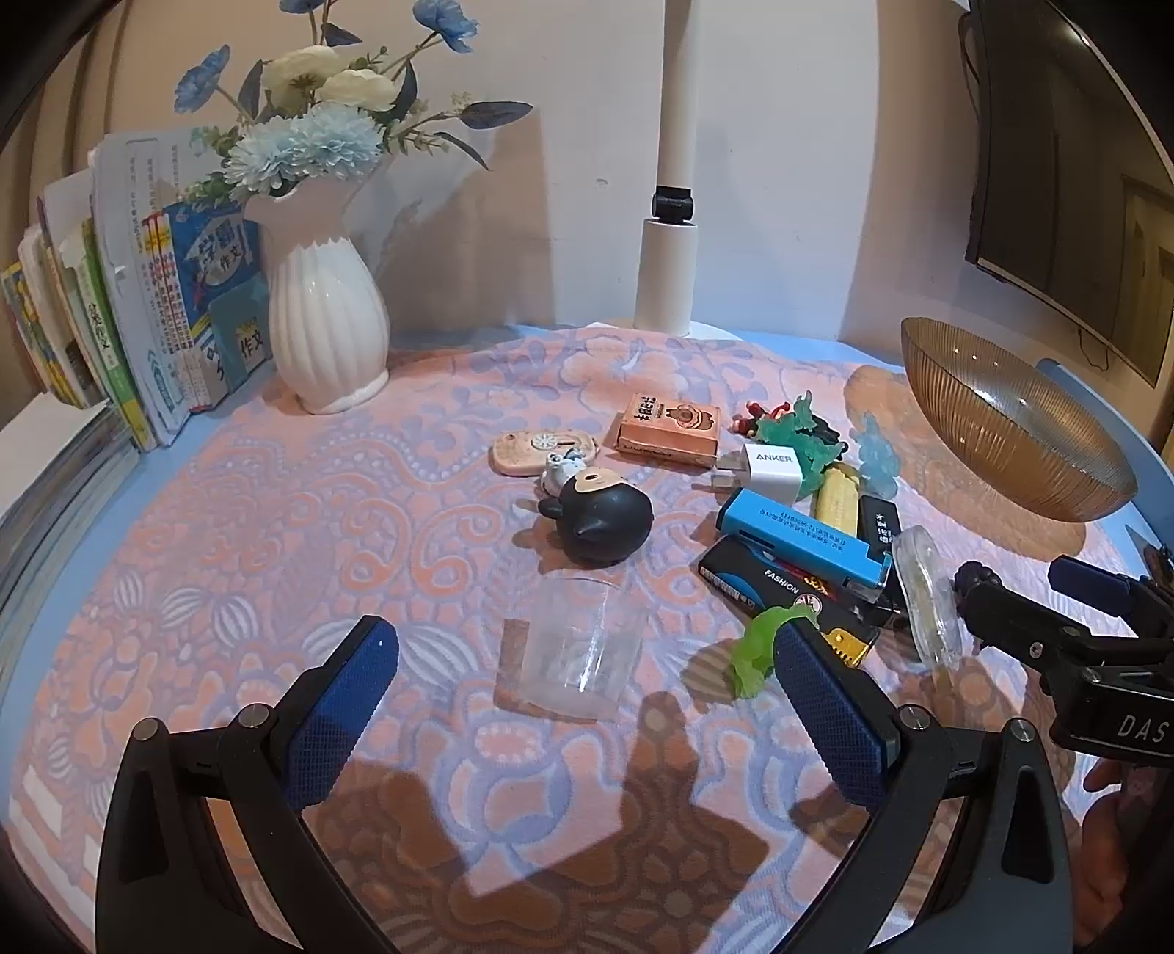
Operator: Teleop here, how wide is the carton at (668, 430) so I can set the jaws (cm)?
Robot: 5.5 centimetres.
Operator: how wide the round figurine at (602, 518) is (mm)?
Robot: 37 millimetres.
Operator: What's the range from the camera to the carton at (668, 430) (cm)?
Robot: 23.8 centimetres.
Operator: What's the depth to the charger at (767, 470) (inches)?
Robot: 8.0 inches.
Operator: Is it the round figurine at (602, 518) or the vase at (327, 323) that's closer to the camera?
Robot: The round figurine.
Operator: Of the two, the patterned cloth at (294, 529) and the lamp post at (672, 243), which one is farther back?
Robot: The lamp post.
